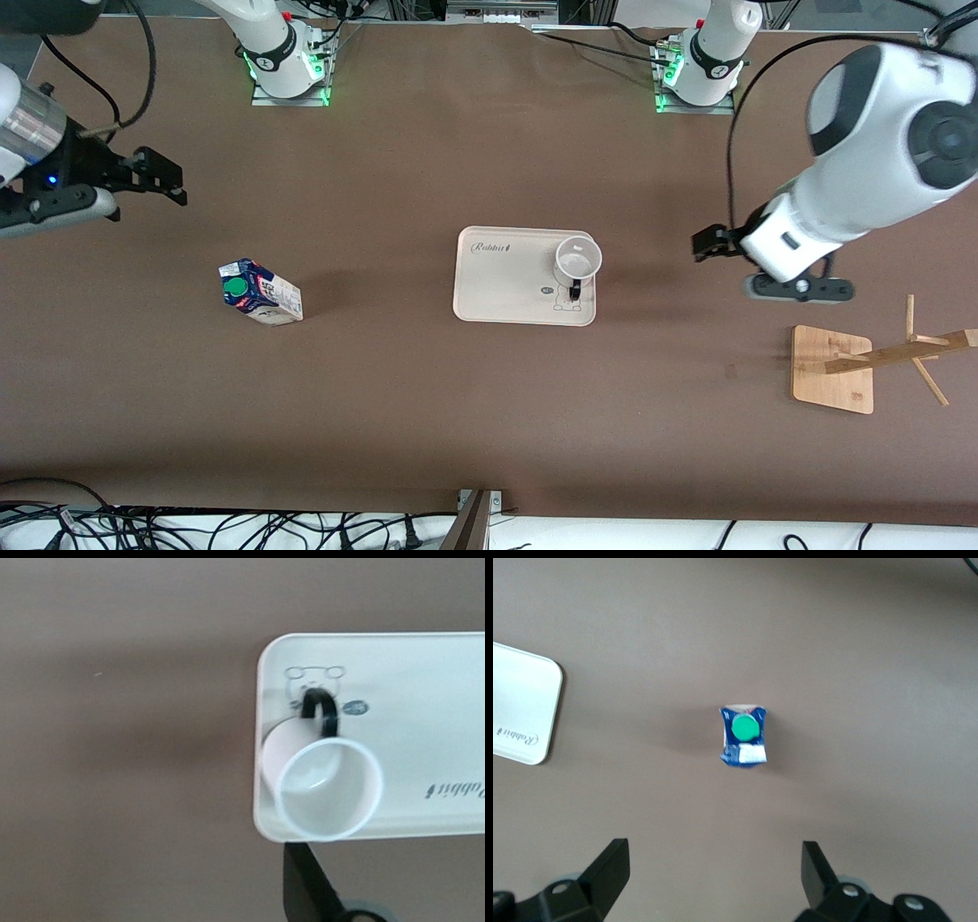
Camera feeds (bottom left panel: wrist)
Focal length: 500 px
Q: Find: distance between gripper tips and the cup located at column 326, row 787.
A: 38.5cm
